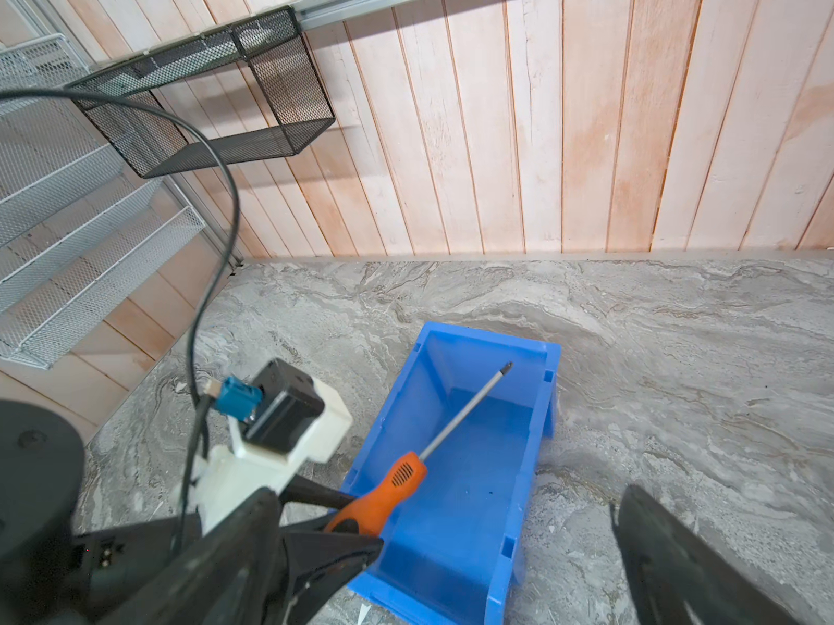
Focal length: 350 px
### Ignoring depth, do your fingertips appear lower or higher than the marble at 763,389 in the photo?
Lower

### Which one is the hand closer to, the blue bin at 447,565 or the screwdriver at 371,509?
The screwdriver

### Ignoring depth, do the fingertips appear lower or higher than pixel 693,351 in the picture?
Lower

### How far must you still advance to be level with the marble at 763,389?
23.2 centimeters

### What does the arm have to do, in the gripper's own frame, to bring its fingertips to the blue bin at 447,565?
Right by 0.2 centimeters, down by 27.7 centimeters, forward by 13.6 centimeters

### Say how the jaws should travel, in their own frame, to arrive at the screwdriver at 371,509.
Left by 5.0 centimeters, down by 13.8 centimeters, forward by 9.5 centimeters

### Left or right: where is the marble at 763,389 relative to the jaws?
Right

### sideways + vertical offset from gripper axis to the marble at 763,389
Right by 34.3 centimeters, down by 15.6 centimeters

